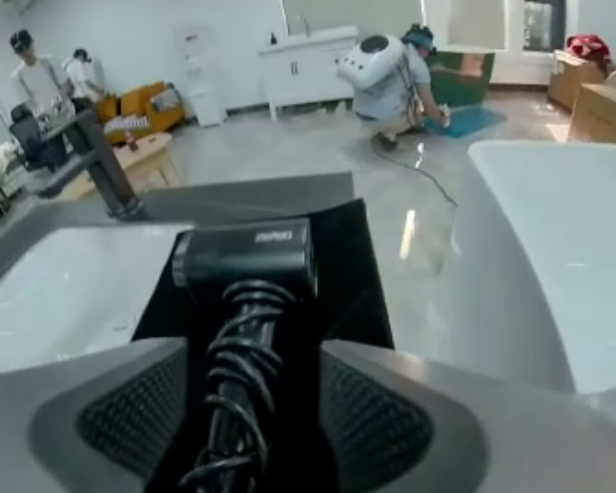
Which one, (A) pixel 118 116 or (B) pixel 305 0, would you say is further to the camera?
(A) pixel 118 116

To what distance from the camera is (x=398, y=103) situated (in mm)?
1707

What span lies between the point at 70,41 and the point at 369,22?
13.738 feet

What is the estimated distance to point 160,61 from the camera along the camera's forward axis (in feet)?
9.069

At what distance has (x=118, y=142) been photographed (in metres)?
2.894

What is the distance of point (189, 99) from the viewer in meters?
3.159

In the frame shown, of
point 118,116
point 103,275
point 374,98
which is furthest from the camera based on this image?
point 118,116

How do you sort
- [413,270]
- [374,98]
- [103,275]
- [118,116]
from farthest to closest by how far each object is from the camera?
[118,116]
[374,98]
[413,270]
[103,275]

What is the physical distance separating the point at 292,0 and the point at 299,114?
1.314m

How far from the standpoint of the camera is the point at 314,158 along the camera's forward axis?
2.100m

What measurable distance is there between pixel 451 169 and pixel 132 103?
11.570 ft

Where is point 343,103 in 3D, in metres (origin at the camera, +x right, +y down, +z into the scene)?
(0.421, -1.496, 2.713)

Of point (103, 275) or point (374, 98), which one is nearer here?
point (103, 275)

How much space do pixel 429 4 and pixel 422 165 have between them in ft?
6.950

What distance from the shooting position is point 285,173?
6.557 feet

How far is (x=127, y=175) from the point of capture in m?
1.512

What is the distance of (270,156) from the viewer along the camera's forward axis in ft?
7.393

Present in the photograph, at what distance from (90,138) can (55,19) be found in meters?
4.812

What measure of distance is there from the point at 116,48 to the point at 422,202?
4139 millimetres

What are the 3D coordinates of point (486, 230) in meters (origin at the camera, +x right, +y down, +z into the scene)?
(0.470, -0.032, 0.688)

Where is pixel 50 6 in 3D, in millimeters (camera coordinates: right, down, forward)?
(-3607, -3442, 1968)

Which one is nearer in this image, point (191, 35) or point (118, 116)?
point (191, 35)

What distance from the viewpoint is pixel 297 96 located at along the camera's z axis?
2693 millimetres
